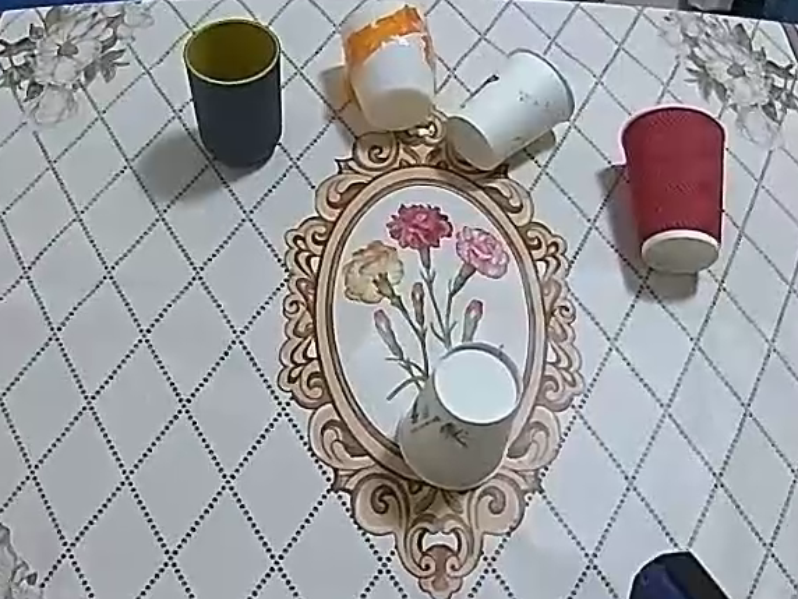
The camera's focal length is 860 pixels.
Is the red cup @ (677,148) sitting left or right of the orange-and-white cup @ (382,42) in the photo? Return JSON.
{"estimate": "right"}

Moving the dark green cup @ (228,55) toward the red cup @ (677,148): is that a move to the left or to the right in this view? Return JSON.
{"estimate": "right"}

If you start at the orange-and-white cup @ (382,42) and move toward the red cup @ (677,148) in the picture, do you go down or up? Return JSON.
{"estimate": "down"}

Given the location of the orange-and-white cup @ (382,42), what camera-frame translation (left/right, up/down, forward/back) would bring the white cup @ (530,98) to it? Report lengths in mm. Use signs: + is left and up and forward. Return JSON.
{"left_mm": 114, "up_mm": 49, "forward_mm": 22}

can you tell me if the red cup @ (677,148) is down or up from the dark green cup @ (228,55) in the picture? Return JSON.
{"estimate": "down"}

